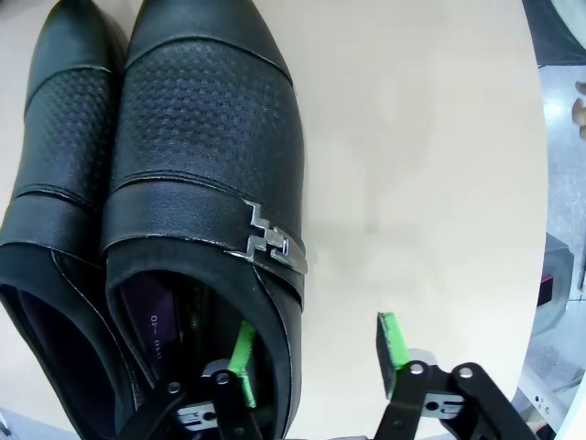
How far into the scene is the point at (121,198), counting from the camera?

106 mm

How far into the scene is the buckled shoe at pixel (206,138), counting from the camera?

121 mm

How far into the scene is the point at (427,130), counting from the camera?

181 mm

